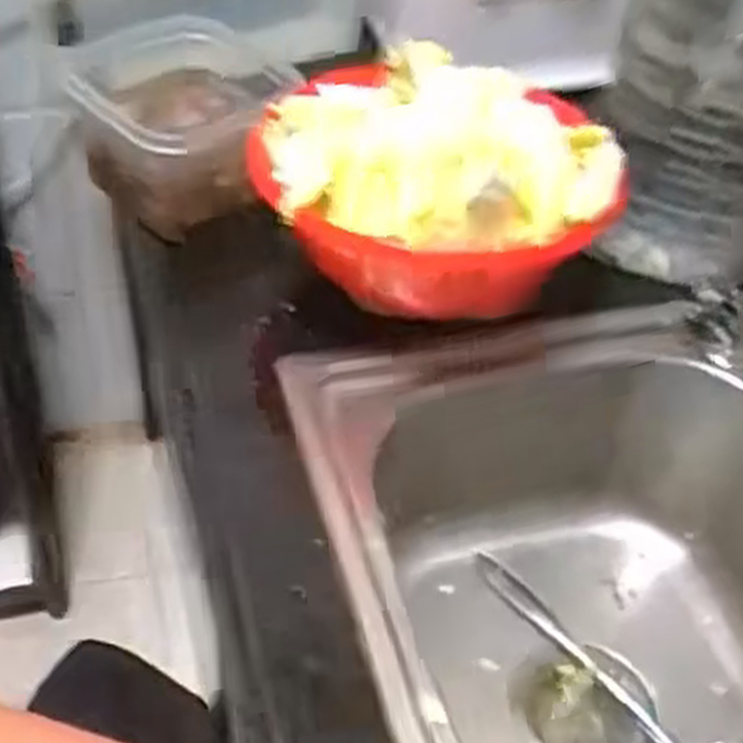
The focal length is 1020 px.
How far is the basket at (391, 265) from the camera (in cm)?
73.1
